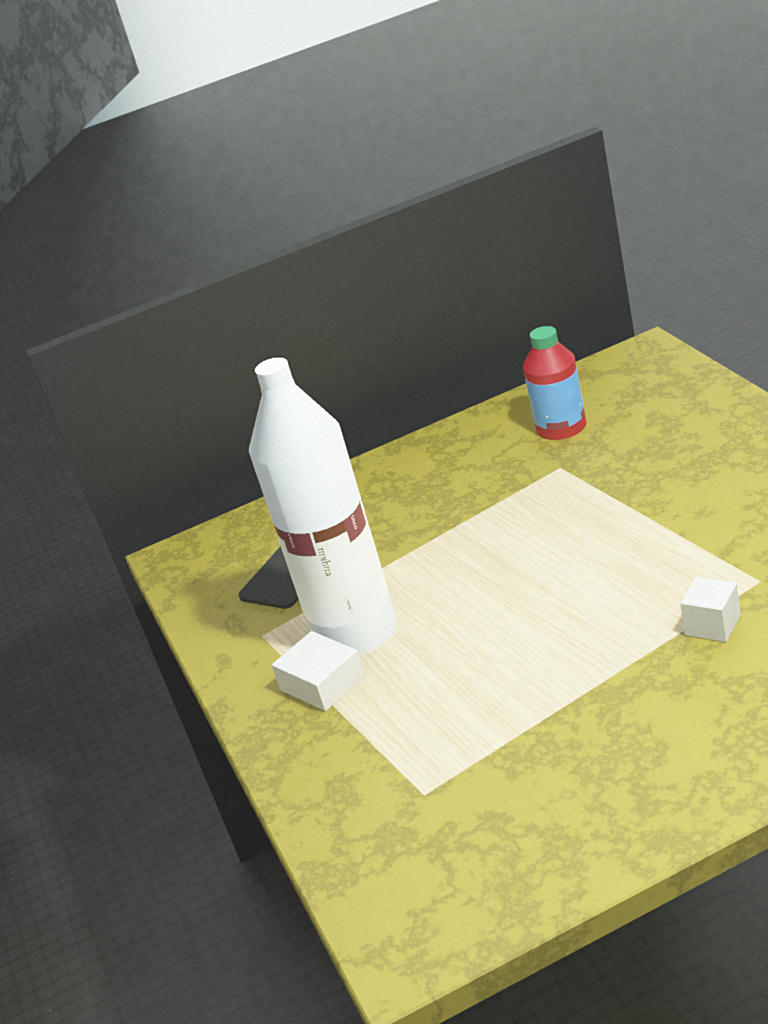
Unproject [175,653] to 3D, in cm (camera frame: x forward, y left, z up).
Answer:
(150.8, 21.9, -14.9)

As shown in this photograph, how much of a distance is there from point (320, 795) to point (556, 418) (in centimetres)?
58.4

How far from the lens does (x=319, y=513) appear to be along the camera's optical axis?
1.336 m

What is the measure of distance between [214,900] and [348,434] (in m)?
0.707

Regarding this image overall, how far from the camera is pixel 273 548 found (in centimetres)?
162.7

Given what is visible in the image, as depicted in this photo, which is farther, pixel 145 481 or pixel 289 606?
pixel 145 481

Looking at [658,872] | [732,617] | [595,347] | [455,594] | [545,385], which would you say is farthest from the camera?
[595,347]

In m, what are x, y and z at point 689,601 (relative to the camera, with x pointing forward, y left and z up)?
(1.314, -0.280, -0.082)

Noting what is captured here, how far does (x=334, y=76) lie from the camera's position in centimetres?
526.8

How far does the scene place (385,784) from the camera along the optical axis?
1.270m

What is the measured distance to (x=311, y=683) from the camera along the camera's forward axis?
4.451 ft

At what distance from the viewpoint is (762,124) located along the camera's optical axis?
3.922 metres

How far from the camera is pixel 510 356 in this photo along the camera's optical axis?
1883 mm

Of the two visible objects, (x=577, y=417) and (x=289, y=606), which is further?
(x=577, y=417)

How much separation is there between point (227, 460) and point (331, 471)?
0.487 metres

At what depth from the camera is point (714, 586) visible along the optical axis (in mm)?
1324

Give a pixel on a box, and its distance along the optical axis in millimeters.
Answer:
(318, 670), 1369 millimeters

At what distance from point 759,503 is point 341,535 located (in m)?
0.447
